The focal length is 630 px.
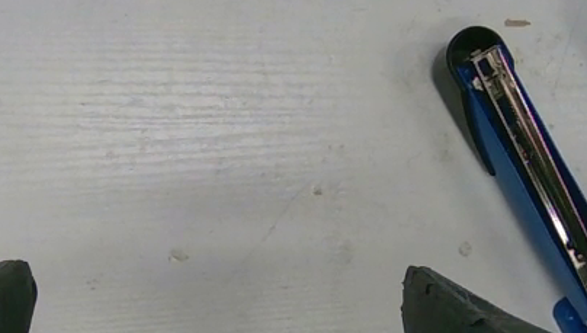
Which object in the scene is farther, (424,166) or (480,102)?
(424,166)

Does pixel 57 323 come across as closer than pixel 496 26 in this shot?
Yes

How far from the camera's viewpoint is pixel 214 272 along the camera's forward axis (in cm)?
29.1

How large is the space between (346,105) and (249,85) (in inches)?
1.83

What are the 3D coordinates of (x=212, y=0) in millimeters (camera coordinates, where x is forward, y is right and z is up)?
(291, -38, 76)

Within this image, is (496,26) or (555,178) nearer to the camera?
(555,178)

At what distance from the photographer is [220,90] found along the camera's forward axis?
0.957 feet

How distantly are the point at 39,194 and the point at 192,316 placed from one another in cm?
9.0

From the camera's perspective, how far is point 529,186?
0.29 m

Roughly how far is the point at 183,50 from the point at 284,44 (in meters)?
0.05

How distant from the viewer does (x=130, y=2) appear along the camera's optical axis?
28.6cm

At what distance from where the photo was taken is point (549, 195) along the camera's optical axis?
0.29 meters

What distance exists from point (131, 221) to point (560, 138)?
0.684 feet

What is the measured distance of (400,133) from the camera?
0.30 m

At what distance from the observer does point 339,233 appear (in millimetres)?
299

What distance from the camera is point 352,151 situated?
300 millimetres

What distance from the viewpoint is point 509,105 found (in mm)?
282

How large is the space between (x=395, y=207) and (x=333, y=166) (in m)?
0.04

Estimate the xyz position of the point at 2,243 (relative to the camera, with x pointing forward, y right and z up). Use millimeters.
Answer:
(277, -134, -35)

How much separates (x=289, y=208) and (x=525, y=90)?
4.55 inches

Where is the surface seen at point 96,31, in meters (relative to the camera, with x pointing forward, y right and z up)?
(0.283, -0.090, 0.061)
